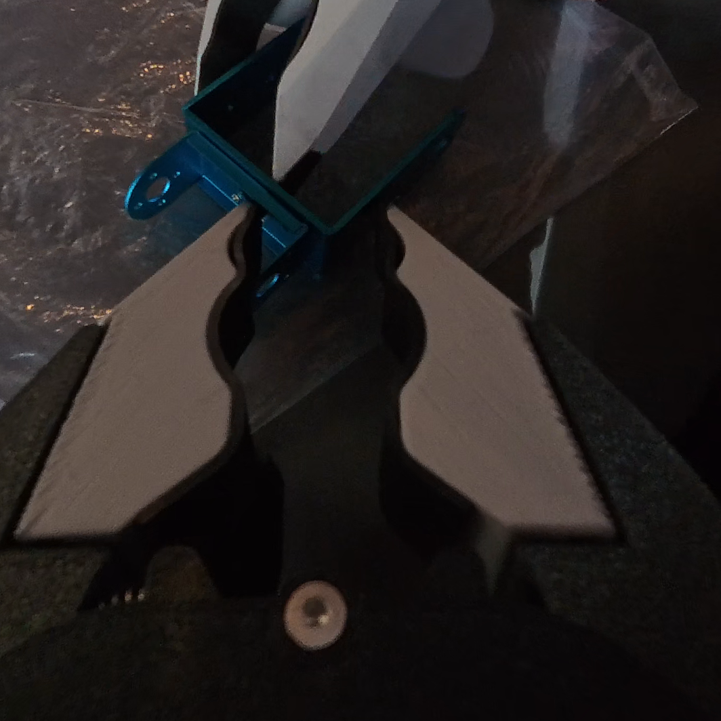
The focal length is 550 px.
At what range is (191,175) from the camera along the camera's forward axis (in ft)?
0.483

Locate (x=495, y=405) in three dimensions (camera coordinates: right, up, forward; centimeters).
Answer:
(1.9, -0.5, 8.2)

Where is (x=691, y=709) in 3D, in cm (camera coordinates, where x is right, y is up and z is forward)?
(2.7, -2.8, 5.4)

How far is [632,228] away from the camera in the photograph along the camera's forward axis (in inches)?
7.07

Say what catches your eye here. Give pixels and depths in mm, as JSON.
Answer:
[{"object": "blue metal U-bracket", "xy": [213, 169], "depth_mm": 145}]

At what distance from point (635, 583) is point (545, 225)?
0.132 metres

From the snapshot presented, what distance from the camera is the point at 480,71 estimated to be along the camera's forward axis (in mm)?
186

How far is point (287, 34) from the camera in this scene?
0.146 m

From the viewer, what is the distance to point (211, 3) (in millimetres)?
138

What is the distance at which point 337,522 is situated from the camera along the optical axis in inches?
5.65

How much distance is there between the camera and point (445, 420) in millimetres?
80

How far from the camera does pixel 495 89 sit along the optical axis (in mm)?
185
